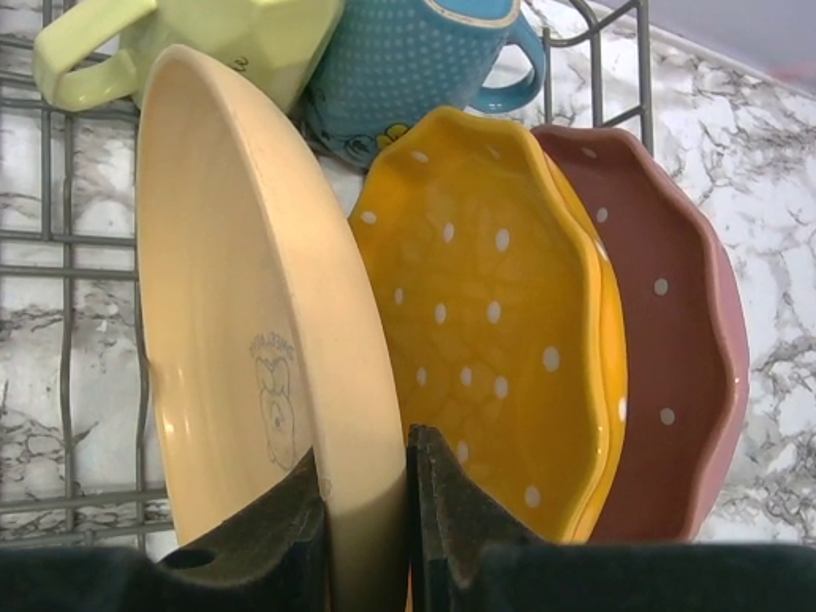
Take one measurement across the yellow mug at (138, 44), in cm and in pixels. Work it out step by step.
Physical span ≈ 10.3 cm
Endpoints: (35, 44), (324, 44)
Span in the image = 324 − 35 = 289 px
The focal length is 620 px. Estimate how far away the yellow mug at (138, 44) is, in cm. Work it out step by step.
Depth = focal length × physical span / span in the image = 620 × 10.3 / 289 = 22.1 cm
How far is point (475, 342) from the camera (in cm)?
22.9
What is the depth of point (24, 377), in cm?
26.9
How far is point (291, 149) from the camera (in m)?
0.12
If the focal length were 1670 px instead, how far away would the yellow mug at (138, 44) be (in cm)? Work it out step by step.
Depth = focal length × physical span / span in the image = 1670 × 10.3 / 289 = 59.5 cm
